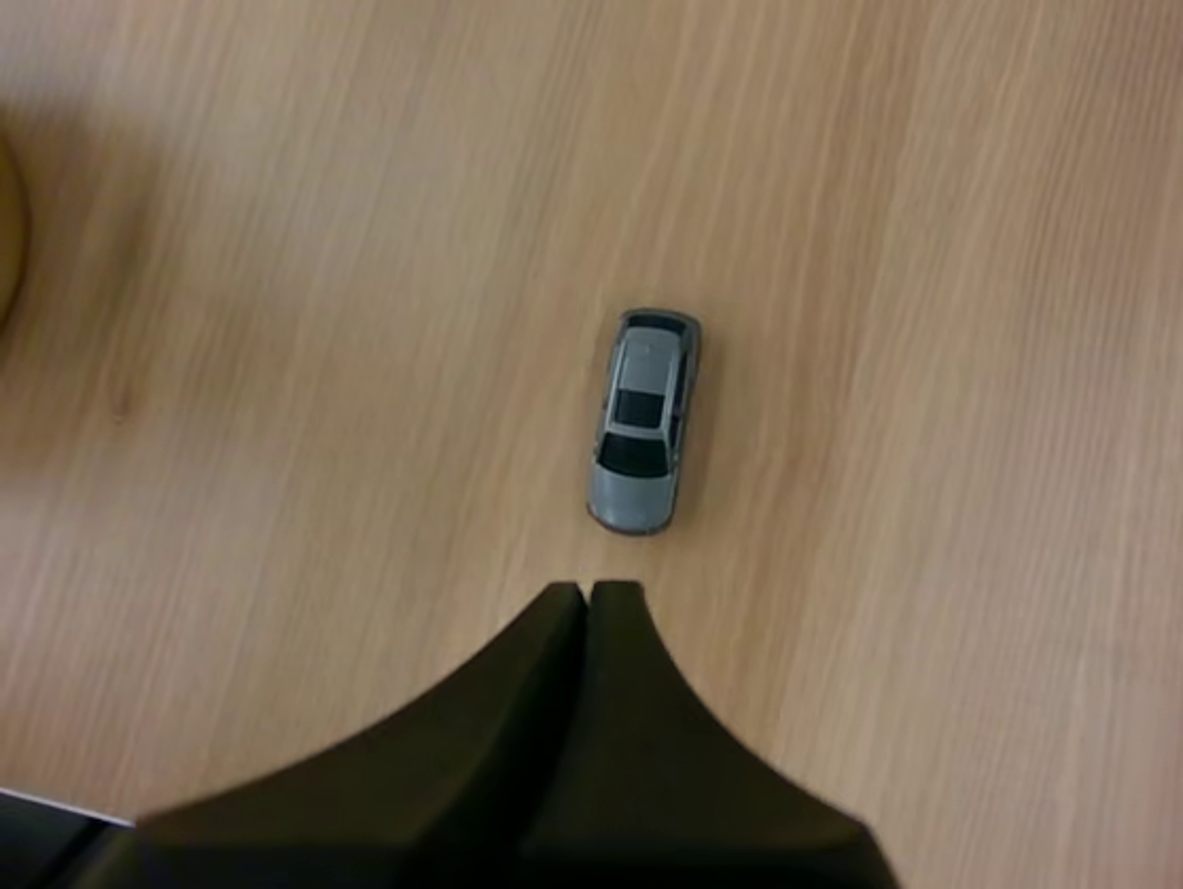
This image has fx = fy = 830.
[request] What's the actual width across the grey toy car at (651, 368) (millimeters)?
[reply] To fit around the grey toy car at (651, 368), the fingers should spread 24 mm.
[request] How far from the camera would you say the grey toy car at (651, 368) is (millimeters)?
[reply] Along the camera's viewing axis, the grey toy car at (651, 368) is 244 mm out.
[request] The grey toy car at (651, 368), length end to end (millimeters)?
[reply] The overall length of the grey toy car at (651, 368) works out to 68 mm.
